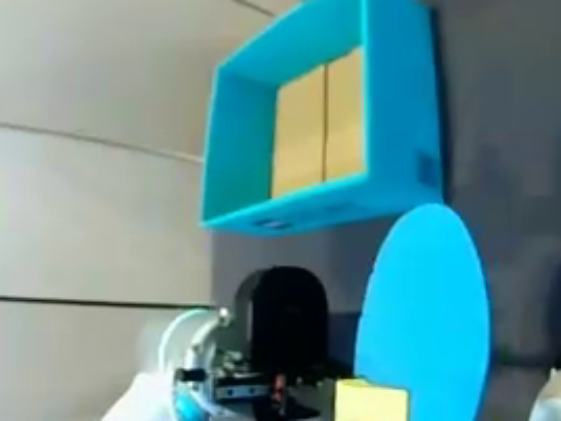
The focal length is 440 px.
**What's the distance to the point at (x=7, y=187) from the camera position (centimetres)? Leave out the unit.**
145

**camera to the point at (x=114, y=195) distance pls
Report lengths in centimetres. Leave out the unit.**
172

**Distance from the point at (x=327, y=1) to the point at (x=7, y=187) (centimetres)? Leave out the unit.**
142

**Range to the point at (x=532, y=256) (centimetres)? Leave out the unit.**
41

**The point at (x=367, y=413) — depth (centimetres)? Leave out the unit.**
21

